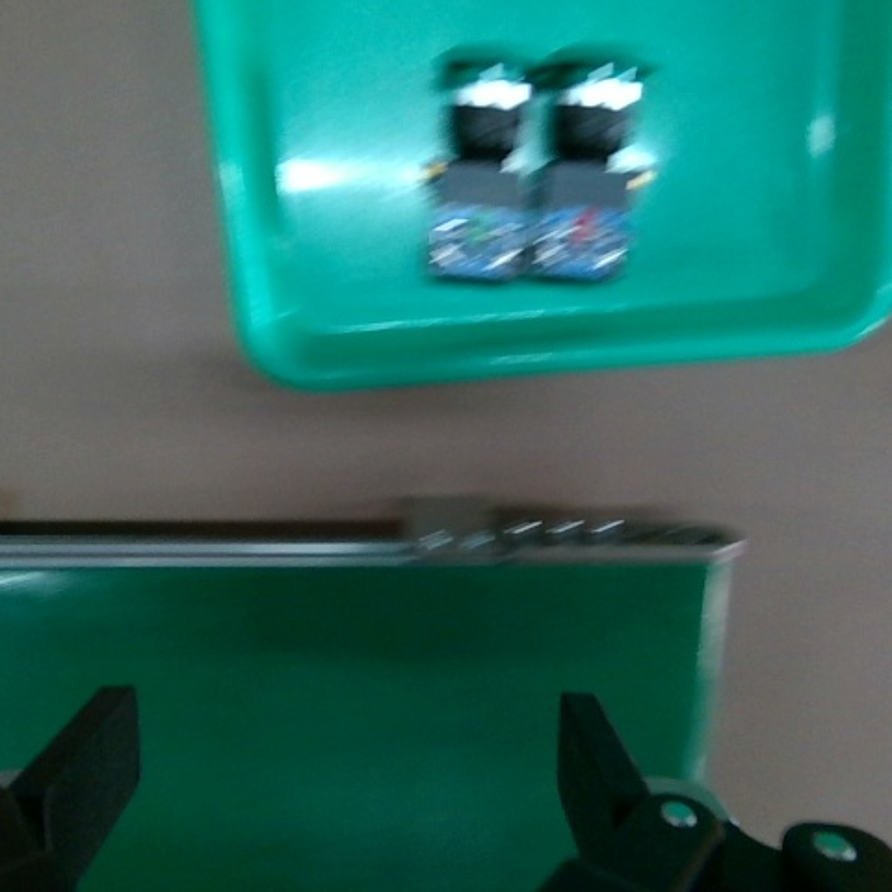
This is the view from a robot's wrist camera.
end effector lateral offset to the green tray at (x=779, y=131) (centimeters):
15.8 right
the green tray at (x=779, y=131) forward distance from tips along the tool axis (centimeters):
13.0
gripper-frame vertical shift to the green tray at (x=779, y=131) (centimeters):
16.9 up
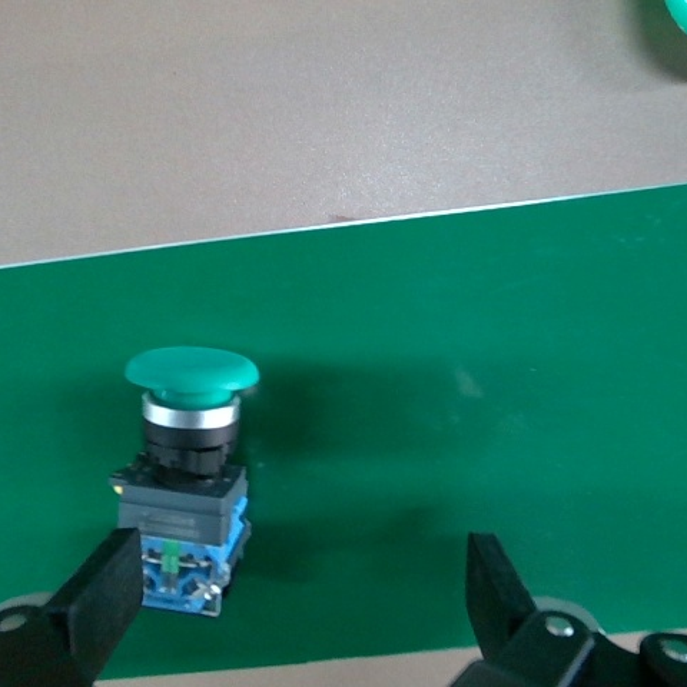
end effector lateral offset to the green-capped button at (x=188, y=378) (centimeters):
3.4 left
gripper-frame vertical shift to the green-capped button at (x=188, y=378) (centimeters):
5.1 up
